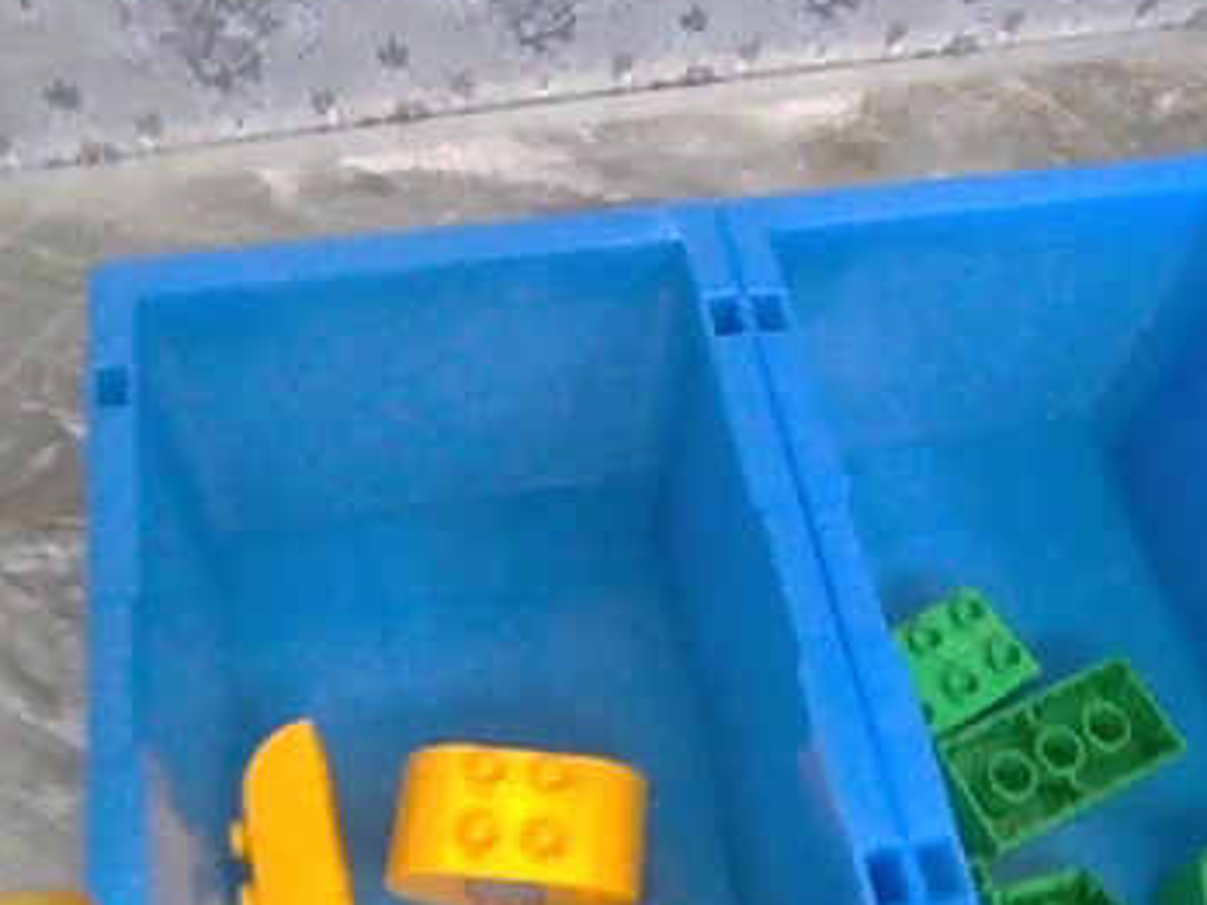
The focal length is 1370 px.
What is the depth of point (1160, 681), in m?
0.405
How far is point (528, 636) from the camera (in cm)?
39.6
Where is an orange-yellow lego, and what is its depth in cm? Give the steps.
Location: (504, 830)
Edge pixels: (396, 819), (644, 845)
Apparent size = sqrt((644 - 396)^2 + (845 - 819)^2) = 249 px
Real size ≈ 6.1 cm
Depth = focal length * real size / apparent size = 1370 * 6.1 / 249 = 33.6 cm
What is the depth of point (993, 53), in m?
0.565
